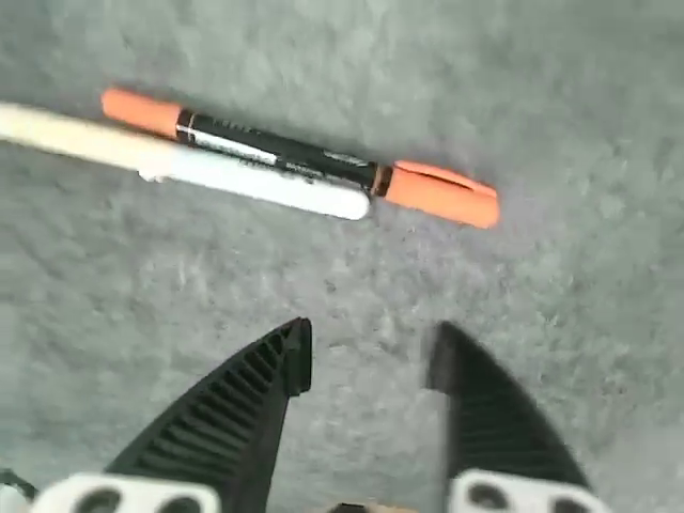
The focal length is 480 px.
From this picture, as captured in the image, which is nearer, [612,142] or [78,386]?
[612,142]

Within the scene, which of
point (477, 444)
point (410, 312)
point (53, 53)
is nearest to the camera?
point (477, 444)

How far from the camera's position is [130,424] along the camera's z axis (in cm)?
22.8

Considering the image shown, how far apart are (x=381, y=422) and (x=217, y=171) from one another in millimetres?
136

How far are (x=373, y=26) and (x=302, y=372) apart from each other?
11.6 cm

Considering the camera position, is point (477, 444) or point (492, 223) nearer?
point (477, 444)

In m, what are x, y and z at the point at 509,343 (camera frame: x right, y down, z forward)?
(0.068, 0.037, 0.208)

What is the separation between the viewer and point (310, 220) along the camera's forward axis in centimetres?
18.9

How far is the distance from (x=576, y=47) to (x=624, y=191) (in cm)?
5.7

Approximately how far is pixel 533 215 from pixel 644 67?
0.061 m

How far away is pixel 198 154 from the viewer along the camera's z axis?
0.569 feet

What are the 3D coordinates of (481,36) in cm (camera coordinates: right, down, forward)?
(4.4, -7.5, 16.4)

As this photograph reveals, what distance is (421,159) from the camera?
179 millimetres

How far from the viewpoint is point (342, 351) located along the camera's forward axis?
21.1 cm

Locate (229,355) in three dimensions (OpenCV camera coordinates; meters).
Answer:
(-0.054, 0.043, 0.212)

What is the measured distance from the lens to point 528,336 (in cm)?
20.6

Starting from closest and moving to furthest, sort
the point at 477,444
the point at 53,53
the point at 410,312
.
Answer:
the point at 477,444 → the point at 53,53 → the point at 410,312

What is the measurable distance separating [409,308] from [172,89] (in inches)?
4.82

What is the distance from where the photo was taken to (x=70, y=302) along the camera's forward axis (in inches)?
7.99

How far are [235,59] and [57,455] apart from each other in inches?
8.24

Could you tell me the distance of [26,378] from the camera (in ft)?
0.718

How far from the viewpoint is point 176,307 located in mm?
203

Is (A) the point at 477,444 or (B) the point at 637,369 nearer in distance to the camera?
(A) the point at 477,444
